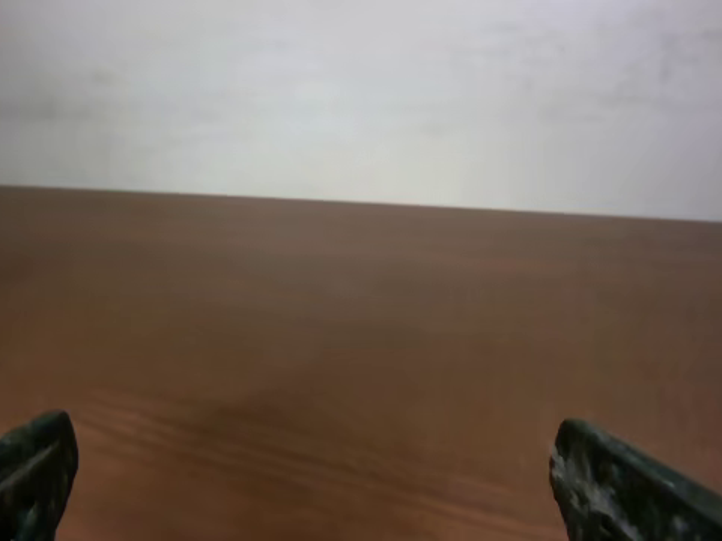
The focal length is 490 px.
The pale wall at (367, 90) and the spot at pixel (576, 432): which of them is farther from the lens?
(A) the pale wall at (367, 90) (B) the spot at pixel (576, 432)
A

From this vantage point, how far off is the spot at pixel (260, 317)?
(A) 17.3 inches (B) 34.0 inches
A

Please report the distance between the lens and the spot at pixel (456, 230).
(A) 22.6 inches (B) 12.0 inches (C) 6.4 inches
A

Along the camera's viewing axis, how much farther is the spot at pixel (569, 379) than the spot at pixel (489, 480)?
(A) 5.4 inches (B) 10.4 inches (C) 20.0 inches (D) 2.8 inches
D

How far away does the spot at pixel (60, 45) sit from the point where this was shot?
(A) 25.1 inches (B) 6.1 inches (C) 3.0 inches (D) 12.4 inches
A

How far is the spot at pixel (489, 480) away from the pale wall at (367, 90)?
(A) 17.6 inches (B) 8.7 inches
A

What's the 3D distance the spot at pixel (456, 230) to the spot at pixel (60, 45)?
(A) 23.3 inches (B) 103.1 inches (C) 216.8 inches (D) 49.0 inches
A

